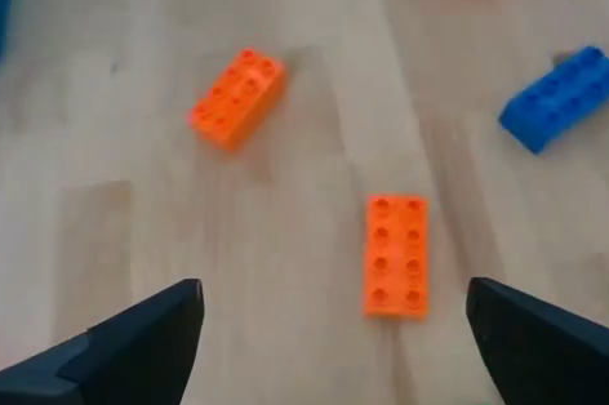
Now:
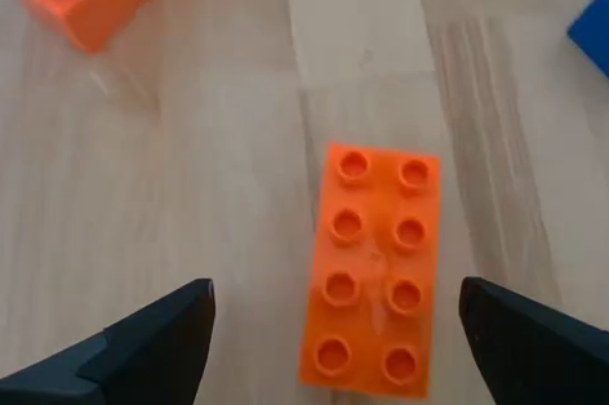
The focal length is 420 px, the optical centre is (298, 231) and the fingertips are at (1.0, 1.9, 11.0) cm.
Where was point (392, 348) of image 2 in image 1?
[409, 291]
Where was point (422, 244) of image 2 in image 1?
[419, 241]
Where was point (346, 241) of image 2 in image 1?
[381, 243]
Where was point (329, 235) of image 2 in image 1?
[373, 240]
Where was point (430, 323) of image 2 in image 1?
[427, 279]
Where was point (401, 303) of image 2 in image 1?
[411, 269]
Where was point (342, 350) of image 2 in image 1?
[384, 293]
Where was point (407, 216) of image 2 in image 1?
[411, 228]
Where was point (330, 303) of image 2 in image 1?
[376, 271]
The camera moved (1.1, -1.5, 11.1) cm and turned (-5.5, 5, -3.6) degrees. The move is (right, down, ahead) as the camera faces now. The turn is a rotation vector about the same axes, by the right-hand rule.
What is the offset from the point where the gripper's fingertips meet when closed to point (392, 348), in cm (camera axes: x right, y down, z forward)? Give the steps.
Same point in image 1: (409, 291)
Lens distortion: small
With the camera's turn undone = (409, 291) rotated by (5.5, -5, 3.6) degrees = (367, 255)
Shift in y = 255 − 348 = -93 px
Pixels from centre = 255 − 231 = 24 px
Depth = (focal length × move down − pixels from centre × move ahead) / shift = (420 × (-1.5) − 24 × 11.1) / (-93) = (-630 − 266.4) / (-93) = -896.4 / (-93) = 9.6 cm
Right of the camera = (x − centre x) × depth / focal length = (392 − 298) × 9.6 / 420 = 2.1 cm
Down from the camera = (y − centre y) × depth / focal length = (348 − 231) × 9.6 / 420 = 2.7 cm
From the fingertips = (right, down, depth) − fingertips = (2.1, 2.7, 9.6) − (1.0, 1.9, 11.0) = (1.1, 0.8, -1.4) cm
Between the fingers? yes
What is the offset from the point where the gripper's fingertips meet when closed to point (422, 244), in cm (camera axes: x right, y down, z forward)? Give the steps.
Same point in image 1: (419, 241)
Lens distortion: small
With the camera's turn undone = (419, 241) rotated by (5.5, -5, 3.6) degrees = (381, 207)
Shift in x = 381 − 422 = -41 px
Pixels from centre = 381 − 298 = 83 px
Depth = (focal length × move right − pixels from centre × move ahead) / shift = (420 × 1.1 − 83 × 11.1) / (-41) = (462 − 921.3) / (-41) = -459.3 / (-41) = 11.2 cm
Right of the camera = (x − centre x) × depth / focal length = (422 − 298) × 11.2 / 420 = 3.3 cm
Down from the camera = (y − centre y) × depth / focal length = (244 − 231) × 11.2 / 420 = 0.3 cm
From the fingertips = (right, down, depth) − fingertips = (3.3, 0.3, 11.2) − (1.0, 1.9, 11.0) = (2.3, -1.6, 0.2) cm
Between the fingers? maybe
